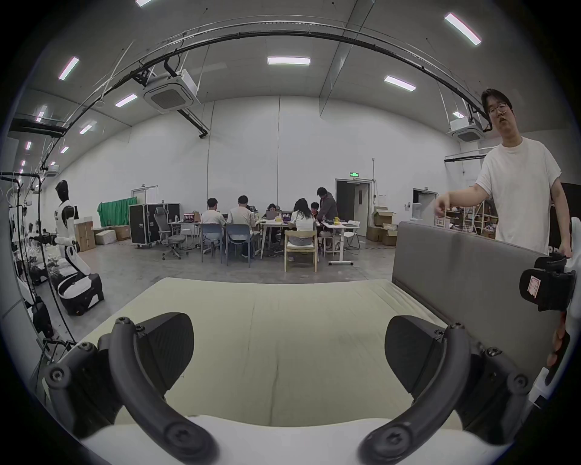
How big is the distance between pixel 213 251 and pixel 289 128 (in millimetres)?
4878

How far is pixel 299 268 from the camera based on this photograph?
10.162 ft

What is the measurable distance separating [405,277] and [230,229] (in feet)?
9.073

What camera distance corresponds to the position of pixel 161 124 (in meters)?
5.088

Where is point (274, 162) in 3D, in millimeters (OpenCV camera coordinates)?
(-584, -2490, 5691)

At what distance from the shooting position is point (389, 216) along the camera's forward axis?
18.335 feet

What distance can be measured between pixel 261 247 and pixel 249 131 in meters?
4.380

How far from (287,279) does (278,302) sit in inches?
61.90

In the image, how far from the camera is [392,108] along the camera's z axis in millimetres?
5178

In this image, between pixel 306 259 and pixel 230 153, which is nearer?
pixel 306 259

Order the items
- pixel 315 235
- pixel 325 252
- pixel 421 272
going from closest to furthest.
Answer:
pixel 421 272
pixel 315 235
pixel 325 252

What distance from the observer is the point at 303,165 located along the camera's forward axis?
5757mm

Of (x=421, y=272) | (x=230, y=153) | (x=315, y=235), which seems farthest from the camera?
(x=230, y=153)

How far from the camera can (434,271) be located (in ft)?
2.636

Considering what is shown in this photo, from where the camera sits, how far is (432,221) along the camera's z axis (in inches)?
262.14

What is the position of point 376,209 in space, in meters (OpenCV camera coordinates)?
(3.200, -0.891, 5.900)

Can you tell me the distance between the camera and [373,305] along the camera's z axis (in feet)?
3.136

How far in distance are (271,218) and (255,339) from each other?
3.891 m

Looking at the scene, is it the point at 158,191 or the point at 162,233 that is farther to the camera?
the point at 158,191

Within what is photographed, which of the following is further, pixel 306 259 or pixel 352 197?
pixel 352 197

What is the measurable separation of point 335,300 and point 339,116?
6.830 m

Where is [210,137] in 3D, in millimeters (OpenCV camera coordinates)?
(-3043, -3626, 5408)

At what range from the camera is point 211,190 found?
225.46 inches
